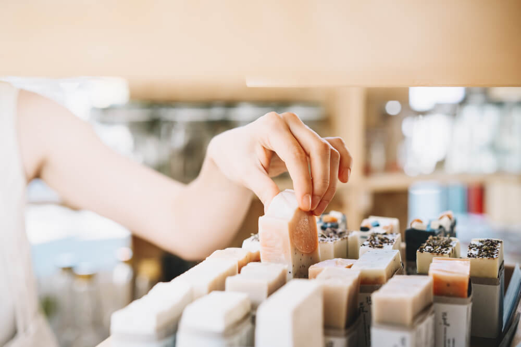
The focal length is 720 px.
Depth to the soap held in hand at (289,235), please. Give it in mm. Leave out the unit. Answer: 593
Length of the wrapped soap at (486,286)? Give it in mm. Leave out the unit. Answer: 84
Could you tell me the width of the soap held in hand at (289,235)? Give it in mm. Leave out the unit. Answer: 48
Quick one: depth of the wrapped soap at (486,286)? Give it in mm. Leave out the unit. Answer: 611
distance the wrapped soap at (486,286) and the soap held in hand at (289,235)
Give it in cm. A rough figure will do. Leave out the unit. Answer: 17
